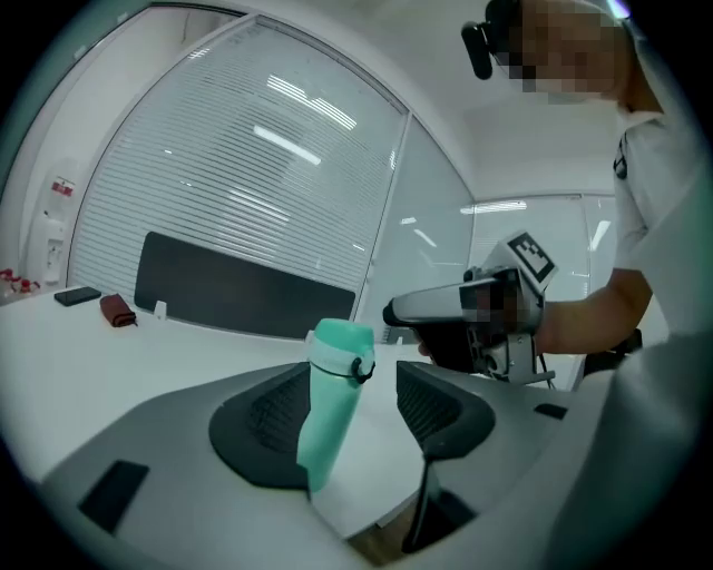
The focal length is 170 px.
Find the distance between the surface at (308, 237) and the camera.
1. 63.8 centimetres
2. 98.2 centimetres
1

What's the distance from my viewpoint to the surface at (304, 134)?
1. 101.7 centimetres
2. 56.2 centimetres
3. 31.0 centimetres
2

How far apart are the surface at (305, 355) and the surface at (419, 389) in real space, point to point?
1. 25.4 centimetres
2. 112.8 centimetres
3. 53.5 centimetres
3

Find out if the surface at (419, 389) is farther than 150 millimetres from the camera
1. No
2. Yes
1

